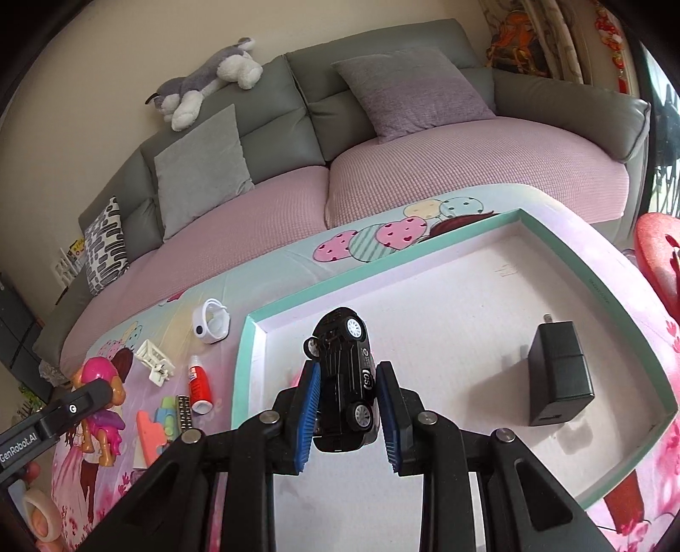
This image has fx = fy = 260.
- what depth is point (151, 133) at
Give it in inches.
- 34.5 inches.
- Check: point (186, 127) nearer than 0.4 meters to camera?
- No.
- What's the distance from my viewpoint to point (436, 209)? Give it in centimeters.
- 30.6 centimeters.
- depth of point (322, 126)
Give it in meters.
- 0.774 meters.
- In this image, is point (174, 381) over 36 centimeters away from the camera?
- No.
